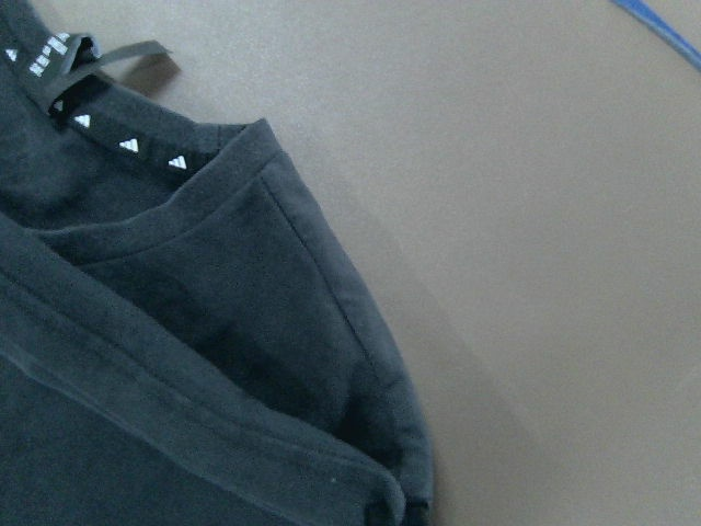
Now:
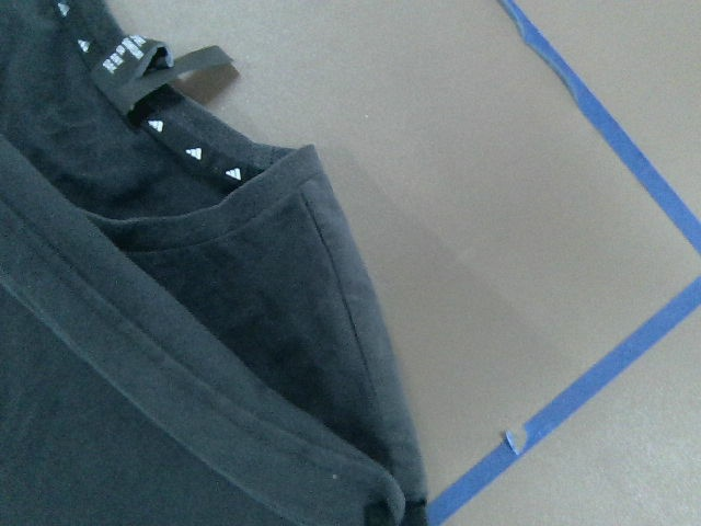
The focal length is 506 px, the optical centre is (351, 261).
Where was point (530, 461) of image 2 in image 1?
out of view
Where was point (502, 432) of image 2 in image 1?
out of view
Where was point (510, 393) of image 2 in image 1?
out of view
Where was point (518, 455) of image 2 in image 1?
out of view
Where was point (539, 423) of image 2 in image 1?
out of view
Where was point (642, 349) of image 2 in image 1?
out of view
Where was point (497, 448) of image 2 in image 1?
out of view
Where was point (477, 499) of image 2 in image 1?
out of view
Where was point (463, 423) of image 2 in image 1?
out of view
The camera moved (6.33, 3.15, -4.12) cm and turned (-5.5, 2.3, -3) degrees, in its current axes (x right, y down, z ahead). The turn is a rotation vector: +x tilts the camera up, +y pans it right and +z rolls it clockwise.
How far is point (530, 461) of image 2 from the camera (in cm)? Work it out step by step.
Same point in image 1: out of view, so can't triangulate
Estimated depth ≈ 22.6 cm
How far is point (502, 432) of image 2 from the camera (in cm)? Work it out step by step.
Same point in image 1: out of view, so can't triangulate
Estimated depth ≈ 22.7 cm
